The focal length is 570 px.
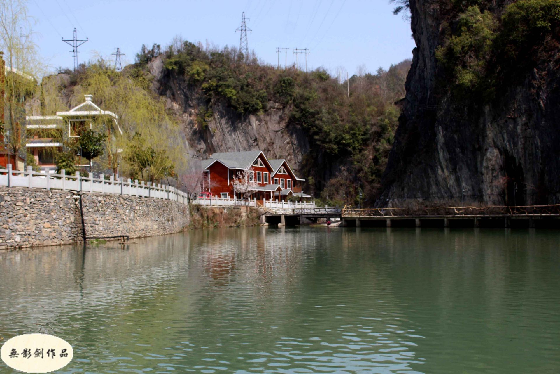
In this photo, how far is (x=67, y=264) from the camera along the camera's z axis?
72.7 feet

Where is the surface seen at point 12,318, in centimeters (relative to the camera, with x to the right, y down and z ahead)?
(-615, 302, 1302)

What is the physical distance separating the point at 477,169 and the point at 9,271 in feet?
130

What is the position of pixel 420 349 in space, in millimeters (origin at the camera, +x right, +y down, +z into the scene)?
(2607, 3013, 10484)

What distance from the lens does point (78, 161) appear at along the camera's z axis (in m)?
44.5

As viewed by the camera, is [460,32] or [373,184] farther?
[373,184]

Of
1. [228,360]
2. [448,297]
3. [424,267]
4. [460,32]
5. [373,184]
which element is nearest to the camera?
[228,360]

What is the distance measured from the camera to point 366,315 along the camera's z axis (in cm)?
1323

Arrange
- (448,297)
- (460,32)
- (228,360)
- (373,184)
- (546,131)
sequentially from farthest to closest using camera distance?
(373,184)
(460,32)
(546,131)
(448,297)
(228,360)

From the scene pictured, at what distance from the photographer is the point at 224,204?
6075 cm

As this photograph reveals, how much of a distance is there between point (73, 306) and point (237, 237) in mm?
26868

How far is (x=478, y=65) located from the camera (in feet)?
157

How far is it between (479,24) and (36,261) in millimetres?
41041

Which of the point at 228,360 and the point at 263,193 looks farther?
the point at 263,193

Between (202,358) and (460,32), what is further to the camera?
(460,32)

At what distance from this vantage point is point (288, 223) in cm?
6844

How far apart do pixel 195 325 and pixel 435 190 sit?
43.6m

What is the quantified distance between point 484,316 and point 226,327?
5.86 m

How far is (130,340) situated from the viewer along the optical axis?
448 inches

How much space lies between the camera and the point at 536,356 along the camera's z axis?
32.6 ft

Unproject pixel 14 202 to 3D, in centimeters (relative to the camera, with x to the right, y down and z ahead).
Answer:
(-1242, 70, 2650)

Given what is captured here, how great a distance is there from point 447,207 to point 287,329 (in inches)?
1611

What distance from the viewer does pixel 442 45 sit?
52.4m
